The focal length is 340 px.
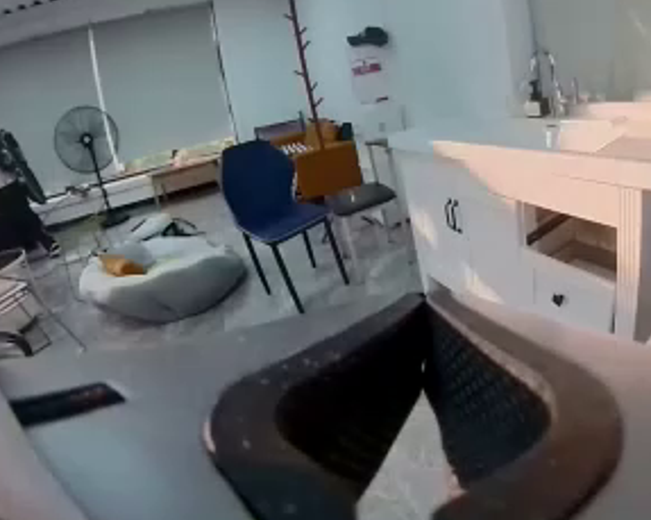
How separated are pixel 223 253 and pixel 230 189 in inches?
19.97

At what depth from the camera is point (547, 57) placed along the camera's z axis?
828mm

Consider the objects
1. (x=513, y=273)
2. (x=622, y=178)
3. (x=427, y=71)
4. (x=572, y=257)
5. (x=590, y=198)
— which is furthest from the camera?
(x=427, y=71)

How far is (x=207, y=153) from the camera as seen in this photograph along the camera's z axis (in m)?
4.771

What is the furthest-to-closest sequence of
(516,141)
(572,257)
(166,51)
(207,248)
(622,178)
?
(166,51) → (207,248) → (516,141) → (572,257) → (622,178)

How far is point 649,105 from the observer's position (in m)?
0.643

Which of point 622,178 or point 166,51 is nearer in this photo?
point 622,178

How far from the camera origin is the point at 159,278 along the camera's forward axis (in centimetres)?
198.6

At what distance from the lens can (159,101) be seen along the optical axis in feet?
14.332

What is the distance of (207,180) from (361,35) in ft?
11.152

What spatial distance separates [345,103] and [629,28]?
9.129 ft

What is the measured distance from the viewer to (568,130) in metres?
0.877

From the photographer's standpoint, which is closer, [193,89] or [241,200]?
[241,200]

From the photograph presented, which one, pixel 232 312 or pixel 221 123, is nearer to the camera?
pixel 232 312

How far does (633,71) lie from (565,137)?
14.44 inches

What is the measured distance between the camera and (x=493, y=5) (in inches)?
40.00

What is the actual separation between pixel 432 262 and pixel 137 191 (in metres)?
4.402

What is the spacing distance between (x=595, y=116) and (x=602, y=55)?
280 mm

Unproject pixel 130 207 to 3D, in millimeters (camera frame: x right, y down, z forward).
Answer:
(-2652, -536, 4680)

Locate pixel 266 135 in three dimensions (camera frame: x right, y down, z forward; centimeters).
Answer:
(-87.6, -165.6, 466.7)

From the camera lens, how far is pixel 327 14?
2.890m

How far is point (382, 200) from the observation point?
5.919 ft

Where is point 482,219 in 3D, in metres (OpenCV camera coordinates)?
(0.470, -0.104, 0.983)
